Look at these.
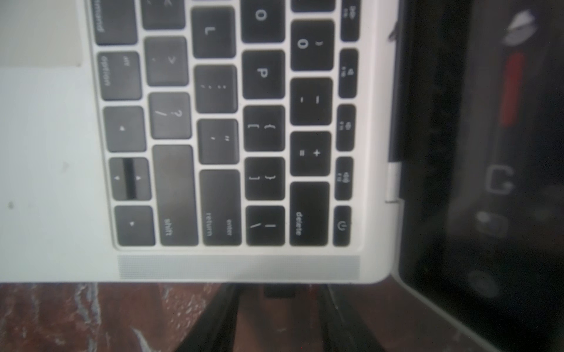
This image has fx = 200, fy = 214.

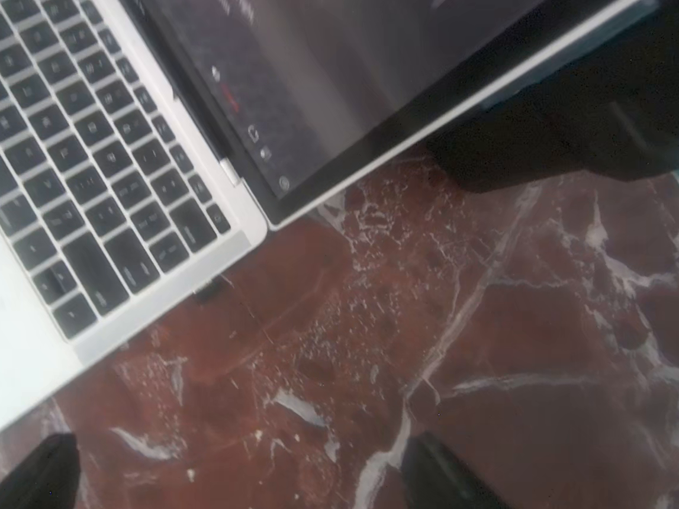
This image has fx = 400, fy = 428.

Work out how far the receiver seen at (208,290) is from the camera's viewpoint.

8.5 inches

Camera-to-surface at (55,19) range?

7.2 inches

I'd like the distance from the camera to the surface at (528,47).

5.0 inches

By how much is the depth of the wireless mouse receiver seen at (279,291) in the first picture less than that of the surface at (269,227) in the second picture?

5.4 inches

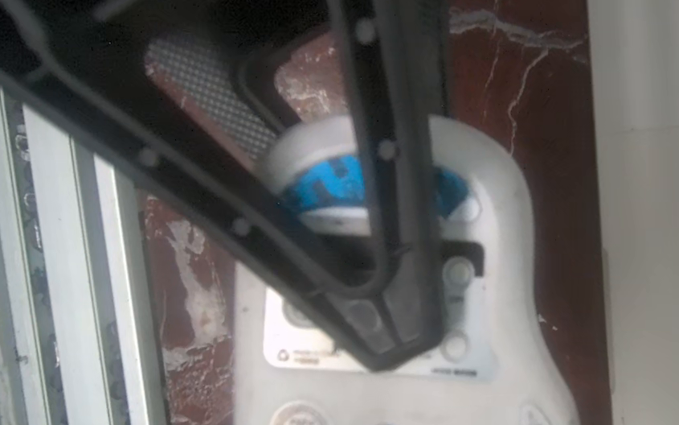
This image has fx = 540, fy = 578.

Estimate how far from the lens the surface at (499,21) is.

8.6 inches

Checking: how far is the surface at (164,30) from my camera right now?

3.7 inches

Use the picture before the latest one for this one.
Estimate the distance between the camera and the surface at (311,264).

9.7 inches

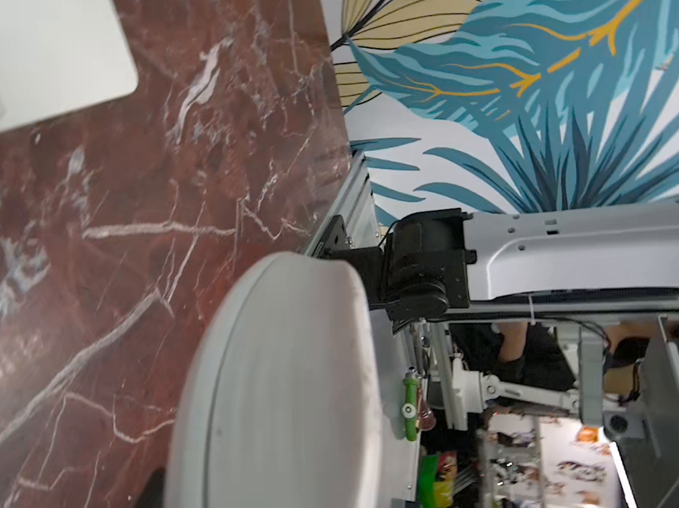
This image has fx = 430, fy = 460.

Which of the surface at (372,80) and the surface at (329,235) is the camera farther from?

the surface at (372,80)

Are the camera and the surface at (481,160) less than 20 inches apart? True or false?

false

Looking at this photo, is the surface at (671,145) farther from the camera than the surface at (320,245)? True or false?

true

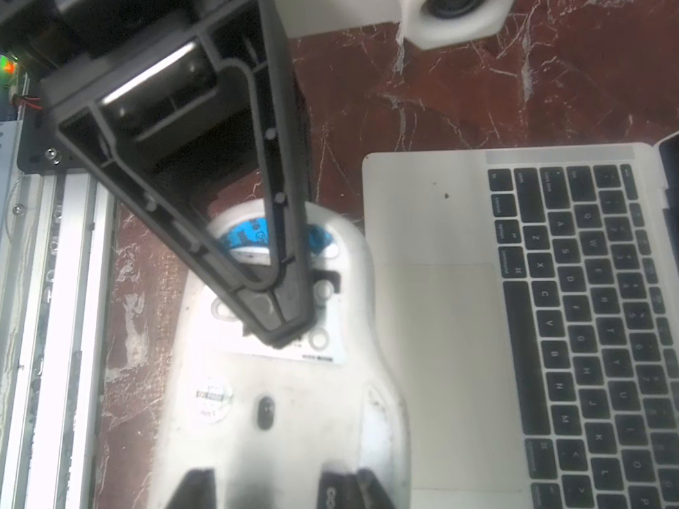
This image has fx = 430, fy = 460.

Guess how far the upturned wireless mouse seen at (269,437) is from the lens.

4.2 inches

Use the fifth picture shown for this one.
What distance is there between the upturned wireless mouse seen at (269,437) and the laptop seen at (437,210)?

10.2 inches

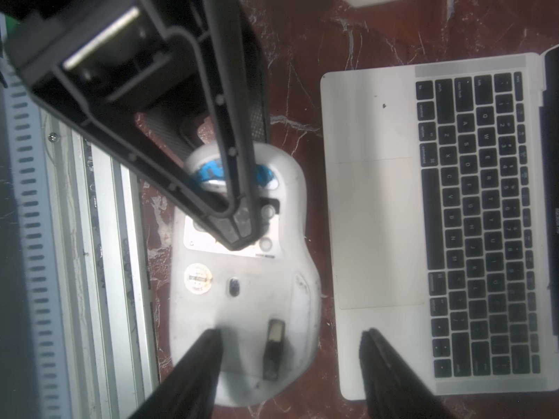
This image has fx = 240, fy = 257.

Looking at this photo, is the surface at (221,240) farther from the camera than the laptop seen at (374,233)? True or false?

false

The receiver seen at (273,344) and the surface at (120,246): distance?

9.4 inches

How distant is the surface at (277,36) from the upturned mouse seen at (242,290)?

9.8 inches

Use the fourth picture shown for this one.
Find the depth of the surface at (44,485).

6.3 inches

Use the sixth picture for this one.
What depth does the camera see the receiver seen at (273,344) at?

3.6 inches

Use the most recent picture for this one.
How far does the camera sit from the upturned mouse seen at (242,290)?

3.8 inches

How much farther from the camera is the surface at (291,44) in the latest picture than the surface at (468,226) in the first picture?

7.2 inches

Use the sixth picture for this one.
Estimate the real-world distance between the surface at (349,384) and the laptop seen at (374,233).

5.6 inches

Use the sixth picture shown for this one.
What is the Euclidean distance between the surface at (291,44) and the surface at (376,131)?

4.8 inches

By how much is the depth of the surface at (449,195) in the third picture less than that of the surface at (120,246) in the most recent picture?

6.7 inches

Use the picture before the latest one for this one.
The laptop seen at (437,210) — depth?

13.3 inches

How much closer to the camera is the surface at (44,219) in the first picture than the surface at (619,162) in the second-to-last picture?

10.6 inches

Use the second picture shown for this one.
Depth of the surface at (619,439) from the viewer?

13.1 inches

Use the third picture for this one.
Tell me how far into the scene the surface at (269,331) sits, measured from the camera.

3.9 inches

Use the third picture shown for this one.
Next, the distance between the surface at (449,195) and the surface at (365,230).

0.6 inches

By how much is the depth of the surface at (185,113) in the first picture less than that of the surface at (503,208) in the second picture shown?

9.3 inches

